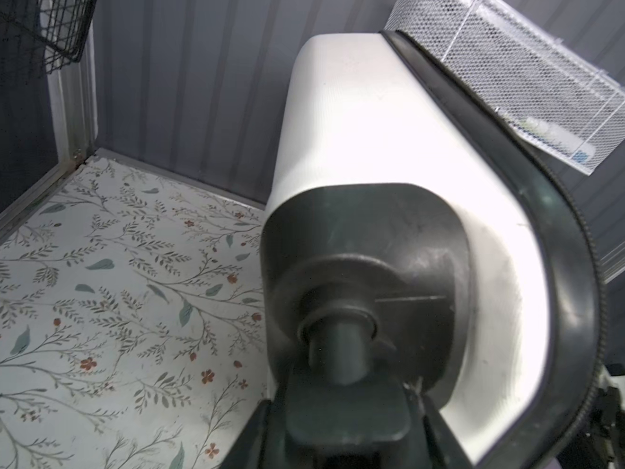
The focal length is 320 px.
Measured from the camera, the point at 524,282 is 9.6 cm away.
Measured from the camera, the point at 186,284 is 49.7 cm away.
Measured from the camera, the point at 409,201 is 10.0 cm away.
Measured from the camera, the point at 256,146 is 63.2 cm away.
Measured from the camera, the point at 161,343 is 42.9 cm away.
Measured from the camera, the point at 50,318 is 40.8 cm away.
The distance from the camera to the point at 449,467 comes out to 6.5 cm.
